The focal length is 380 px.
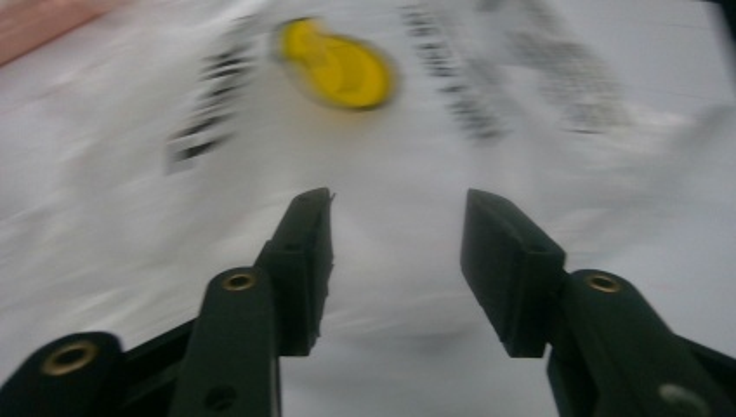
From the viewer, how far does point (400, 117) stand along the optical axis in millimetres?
237

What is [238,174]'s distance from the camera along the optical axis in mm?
208

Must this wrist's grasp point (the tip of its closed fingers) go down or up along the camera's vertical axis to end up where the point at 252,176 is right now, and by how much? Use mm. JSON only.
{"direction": "up", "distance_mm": 24}

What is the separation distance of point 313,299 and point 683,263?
0.175 m

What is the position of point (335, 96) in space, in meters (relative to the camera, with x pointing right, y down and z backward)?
(-0.020, -0.071, -0.239)

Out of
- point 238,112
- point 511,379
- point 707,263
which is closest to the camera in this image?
point 511,379

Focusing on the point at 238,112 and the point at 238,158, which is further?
the point at 238,112

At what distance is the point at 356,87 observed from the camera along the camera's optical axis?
241 millimetres

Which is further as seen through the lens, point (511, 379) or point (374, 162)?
point (374, 162)

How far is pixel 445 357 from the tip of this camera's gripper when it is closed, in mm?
62

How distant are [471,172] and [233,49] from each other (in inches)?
8.49

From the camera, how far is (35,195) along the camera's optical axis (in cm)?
20.5

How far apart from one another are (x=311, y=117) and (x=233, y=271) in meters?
0.180

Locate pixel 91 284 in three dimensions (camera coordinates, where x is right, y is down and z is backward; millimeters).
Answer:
(-124, 34, -169)

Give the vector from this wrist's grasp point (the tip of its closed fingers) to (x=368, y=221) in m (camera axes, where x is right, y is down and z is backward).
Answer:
(-0.008, 0.000, -0.073)

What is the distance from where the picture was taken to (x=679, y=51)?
0.279 meters

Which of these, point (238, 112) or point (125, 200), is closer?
point (125, 200)

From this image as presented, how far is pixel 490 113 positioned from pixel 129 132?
0.745ft

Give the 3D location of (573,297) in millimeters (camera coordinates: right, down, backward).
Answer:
(36, 16, -65)

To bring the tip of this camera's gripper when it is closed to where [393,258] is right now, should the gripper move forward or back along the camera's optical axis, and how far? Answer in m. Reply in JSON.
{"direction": "forward", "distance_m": 0.060}

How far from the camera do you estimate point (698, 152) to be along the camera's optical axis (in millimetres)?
212

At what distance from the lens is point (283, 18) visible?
326 mm

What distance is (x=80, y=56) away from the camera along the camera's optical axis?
302 millimetres

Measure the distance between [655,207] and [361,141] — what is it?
0.156 meters

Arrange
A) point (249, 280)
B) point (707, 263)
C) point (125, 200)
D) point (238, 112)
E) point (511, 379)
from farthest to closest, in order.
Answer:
point (238, 112) → point (125, 200) → point (707, 263) → point (511, 379) → point (249, 280)

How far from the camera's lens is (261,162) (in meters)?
0.213

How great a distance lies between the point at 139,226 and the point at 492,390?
6.94 inches
